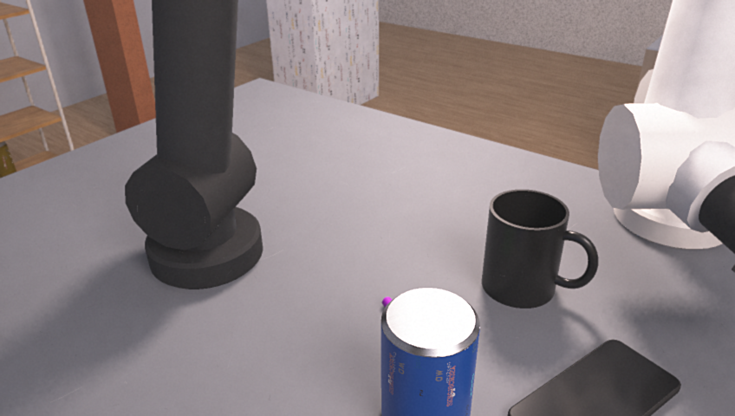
**how far apart point (486, 334) and the mug seen at (530, 251)**
9.2 centimeters

**Checking: how far is the mug seen at (530, 251) from my camera right now?**
58.6 centimeters

**What is the depth value of the can seen at (428, 354)?**
42.3 centimeters

**Give me the range from the camera to point (406, 387).**
44.6 centimeters

**Which is further into the scene, point (194, 211) or point (133, 121)?**
point (133, 121)

**Checking: how far is point (437, 109) from my camera right now?**
290.3 centimeters

**What's the z-distance of point (530, 346) from the camera?**
57.7 centimeters

**Check whether the distance from the camera to point (486, 334) exceeds 30 centimeters.**
yes

